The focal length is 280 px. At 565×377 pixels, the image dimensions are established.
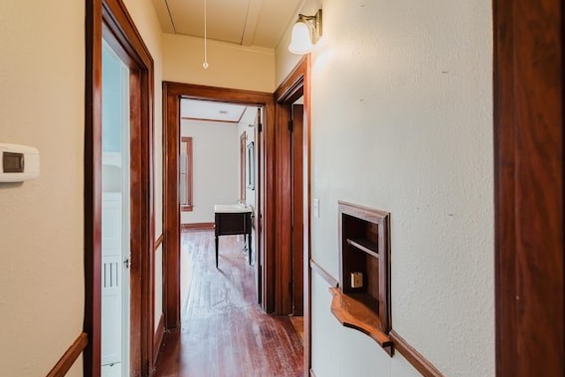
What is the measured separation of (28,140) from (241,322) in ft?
7.97

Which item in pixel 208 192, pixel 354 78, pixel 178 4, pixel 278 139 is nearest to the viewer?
pixel 354 78

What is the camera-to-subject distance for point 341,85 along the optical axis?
1356mm

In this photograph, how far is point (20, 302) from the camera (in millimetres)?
682

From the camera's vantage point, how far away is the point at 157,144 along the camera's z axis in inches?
91.2

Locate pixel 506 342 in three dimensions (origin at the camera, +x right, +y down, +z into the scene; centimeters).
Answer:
(45, 31, 53)

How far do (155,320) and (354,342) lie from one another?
1.66 m

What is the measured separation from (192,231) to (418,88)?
23.1 feet

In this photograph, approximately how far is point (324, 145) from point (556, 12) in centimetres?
113

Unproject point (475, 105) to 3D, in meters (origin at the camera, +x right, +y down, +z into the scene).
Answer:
(0.45, -0.19, 0.64)

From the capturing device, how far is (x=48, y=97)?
80 cm

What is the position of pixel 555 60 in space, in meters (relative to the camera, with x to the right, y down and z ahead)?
(0.49, -0.23, 0.48)

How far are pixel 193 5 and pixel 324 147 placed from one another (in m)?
1.51

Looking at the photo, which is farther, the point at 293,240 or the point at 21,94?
the point at 293,240

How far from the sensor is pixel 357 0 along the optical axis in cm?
121

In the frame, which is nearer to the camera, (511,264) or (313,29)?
(511,264)

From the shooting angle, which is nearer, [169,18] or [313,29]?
[313,29]

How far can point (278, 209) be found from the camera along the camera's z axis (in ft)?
8.89

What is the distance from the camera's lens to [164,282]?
2.50m

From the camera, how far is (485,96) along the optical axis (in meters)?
0.61

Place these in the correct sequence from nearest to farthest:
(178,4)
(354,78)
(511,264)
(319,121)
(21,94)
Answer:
(511,264)
(21,94)
(354,78)
(319,121)
(178,4)

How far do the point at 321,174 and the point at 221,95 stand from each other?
4.96 ft

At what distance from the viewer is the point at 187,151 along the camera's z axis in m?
7.27
